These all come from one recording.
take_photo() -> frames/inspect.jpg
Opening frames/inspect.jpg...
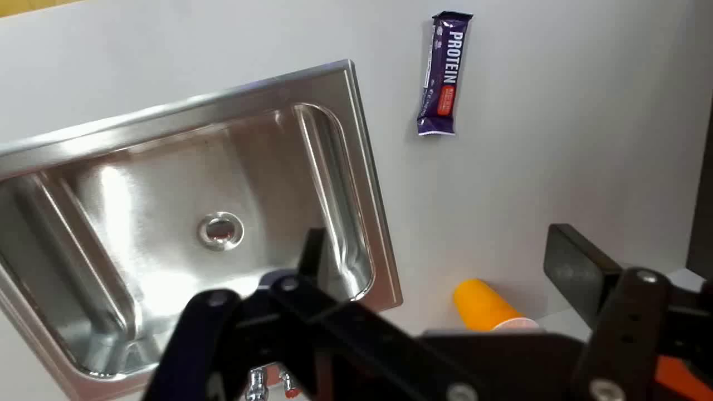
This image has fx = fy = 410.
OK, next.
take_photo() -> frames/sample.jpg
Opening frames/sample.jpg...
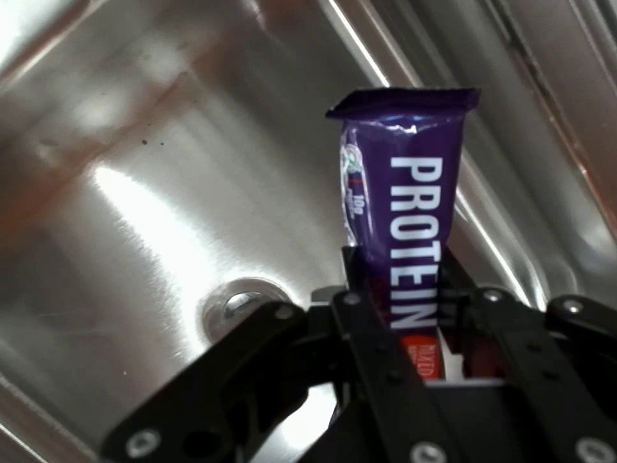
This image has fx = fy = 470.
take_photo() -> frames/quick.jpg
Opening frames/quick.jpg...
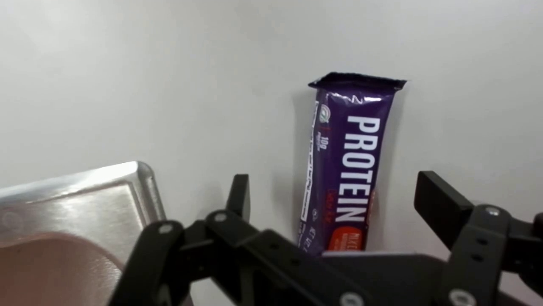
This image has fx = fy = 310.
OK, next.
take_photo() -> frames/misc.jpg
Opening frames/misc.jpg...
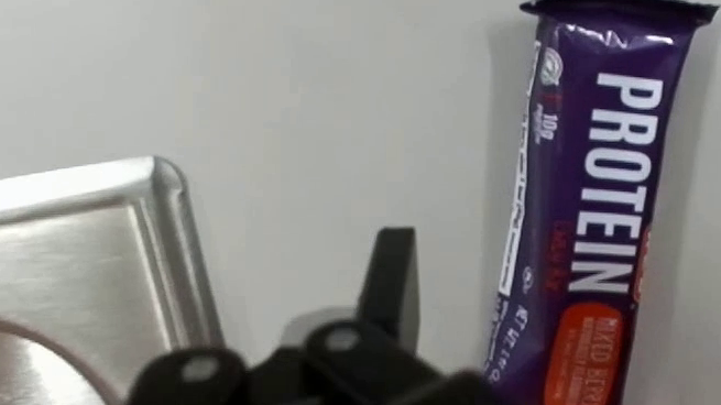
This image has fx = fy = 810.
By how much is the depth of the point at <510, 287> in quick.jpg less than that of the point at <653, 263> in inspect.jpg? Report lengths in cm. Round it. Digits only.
52
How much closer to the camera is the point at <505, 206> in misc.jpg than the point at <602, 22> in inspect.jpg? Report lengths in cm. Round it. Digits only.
30
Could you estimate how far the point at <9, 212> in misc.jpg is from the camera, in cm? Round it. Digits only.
23
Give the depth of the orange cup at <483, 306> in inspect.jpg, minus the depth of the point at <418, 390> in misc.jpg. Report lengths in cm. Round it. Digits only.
50
